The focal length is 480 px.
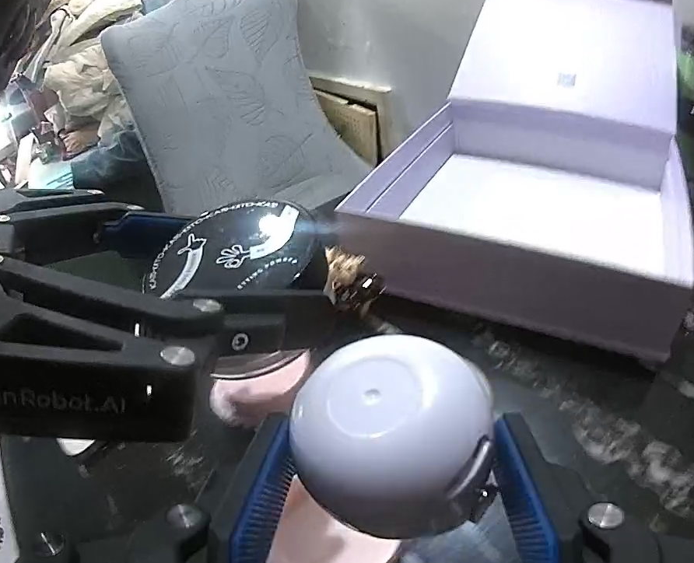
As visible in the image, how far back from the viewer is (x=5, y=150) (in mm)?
2347

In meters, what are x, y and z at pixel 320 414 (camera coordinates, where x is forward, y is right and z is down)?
(0.106, -0.006, 0.030)

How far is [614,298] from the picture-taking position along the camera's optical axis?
0.778ft

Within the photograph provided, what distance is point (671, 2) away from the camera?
1.274 feet

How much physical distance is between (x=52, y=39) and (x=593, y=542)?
2594mm

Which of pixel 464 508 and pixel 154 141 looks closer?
pixel 464 508

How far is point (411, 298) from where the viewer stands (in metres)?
0.318

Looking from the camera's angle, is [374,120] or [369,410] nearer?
[369,410]

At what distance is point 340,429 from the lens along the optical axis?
10.1cm

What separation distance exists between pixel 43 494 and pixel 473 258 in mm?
302

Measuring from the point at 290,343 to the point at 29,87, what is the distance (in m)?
2.667

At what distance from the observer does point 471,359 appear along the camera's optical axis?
270mm

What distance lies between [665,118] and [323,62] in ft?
3.108

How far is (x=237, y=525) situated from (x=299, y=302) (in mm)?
79

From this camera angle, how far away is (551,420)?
0.229 m

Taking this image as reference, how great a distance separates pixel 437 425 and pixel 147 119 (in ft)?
2.877

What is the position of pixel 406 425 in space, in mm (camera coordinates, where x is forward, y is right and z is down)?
(97, 12, 30)

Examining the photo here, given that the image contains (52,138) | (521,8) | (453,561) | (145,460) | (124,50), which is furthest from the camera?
(52,138)

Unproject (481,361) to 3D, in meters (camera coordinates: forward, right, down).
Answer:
(0.268, 0.078, 0.047)

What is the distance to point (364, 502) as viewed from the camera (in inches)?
3.74

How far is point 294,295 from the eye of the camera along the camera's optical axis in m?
0.145

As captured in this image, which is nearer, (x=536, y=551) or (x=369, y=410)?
(x=536, y=551)

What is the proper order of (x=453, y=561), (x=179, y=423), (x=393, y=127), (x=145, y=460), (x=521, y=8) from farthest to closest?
(x=393, y=127)
(x=521, y=8)
(x=145, y=460)
(x=453, y=561)
(x=179, y=423)
